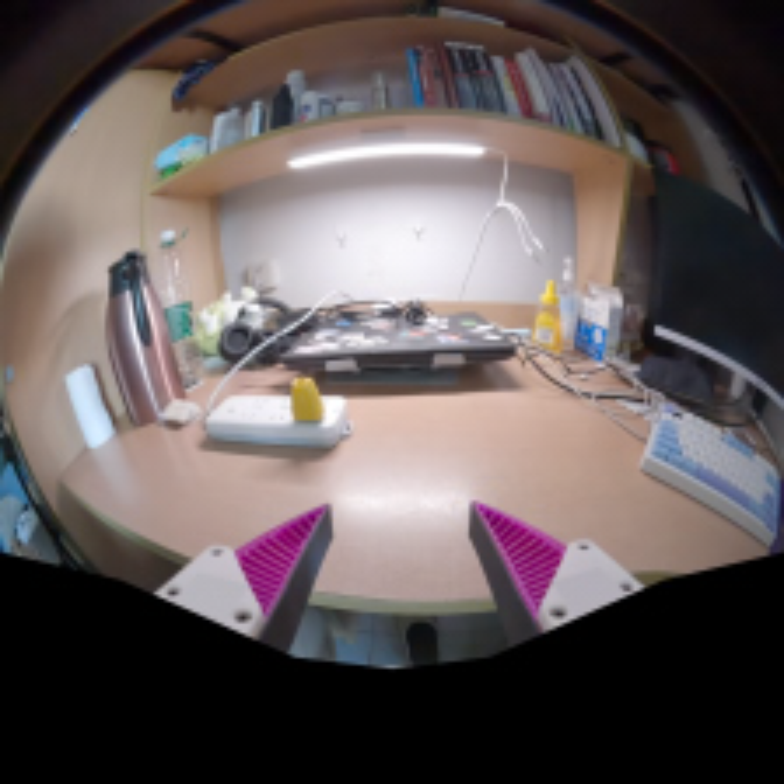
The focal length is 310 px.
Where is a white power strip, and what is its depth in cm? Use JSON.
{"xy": [239, 418], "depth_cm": 33.3}
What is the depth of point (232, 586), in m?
0.072
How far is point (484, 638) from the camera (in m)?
0.658
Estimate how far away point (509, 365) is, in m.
0.520
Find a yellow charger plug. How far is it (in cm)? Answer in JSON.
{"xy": [306, 400], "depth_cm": 30.6}
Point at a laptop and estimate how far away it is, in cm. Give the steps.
Position in the image: (348, 341)
Edges: (295, 341), (509, 341)
Span in pixels = 509 − 295 = 214 px
Physical span ≈ 34.9 cm
Distance from the camera = focal length × physical span / span in pixels = 310 × 34.9 / 214 = 50.6 cm
